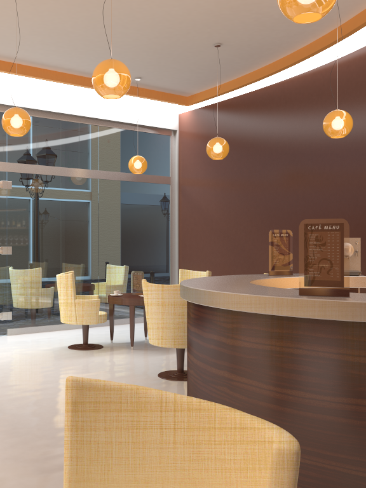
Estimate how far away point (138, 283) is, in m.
7.85
